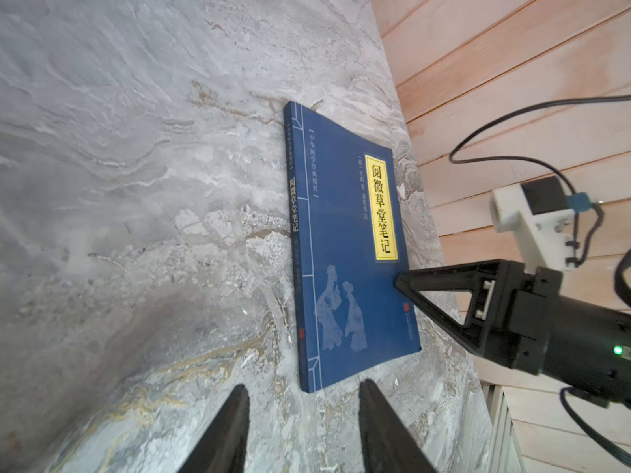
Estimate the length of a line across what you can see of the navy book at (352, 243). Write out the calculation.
Actual size ≈ 18.1 cm
Edges: (345, 129), (360, 371)
Size in the image = sqrt((360 - 345)^2 + (371 - 129)^2) = 242 px
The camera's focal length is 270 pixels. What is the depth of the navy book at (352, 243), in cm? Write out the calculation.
Distance from the camera = focal length * actual size / size in the image = 270 * 18.1 / 242 = 20.2 cm
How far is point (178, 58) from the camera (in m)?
0.142
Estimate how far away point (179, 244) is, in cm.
13.0
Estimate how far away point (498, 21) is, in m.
0.310
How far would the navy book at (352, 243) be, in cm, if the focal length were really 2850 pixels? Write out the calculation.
Distance from the camera = focal length * actual size / size in the image = 2850 * 18.1 / 242 = 213.2 cm
